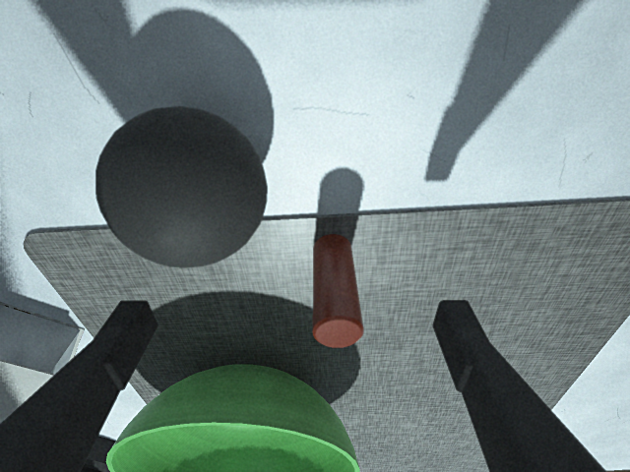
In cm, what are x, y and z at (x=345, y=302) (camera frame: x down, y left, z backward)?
(2.6, -1.2, -12.5)

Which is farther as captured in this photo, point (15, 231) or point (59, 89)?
point (15, 231)

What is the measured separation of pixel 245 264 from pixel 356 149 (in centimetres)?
8.5

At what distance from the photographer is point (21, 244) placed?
16.8cm

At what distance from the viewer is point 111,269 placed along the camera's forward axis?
0.176 meters

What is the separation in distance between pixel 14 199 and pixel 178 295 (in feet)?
0.294

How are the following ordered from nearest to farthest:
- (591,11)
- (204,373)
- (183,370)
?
(591,11), (204,373), (183,370)

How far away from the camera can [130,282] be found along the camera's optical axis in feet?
0.597

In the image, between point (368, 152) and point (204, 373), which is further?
point (204, 373)

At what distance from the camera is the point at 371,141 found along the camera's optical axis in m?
0.135

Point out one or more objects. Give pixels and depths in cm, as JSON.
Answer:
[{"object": "cylinder", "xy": [336, 293], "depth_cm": 12.8}, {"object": "bowl", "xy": [235, 444], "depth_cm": 27.2}, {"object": "ball", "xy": [181, 187], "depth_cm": 9.0}]

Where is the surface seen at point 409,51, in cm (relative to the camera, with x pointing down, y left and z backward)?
(-6.7, -3.4, -11.5)

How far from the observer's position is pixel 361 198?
0.152 meters

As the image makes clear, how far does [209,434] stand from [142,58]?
27.5cm

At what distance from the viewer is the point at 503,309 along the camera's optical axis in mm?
196

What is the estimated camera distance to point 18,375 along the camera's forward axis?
185 mm

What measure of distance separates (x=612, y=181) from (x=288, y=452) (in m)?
0.288

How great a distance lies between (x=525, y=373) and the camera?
0.241 m
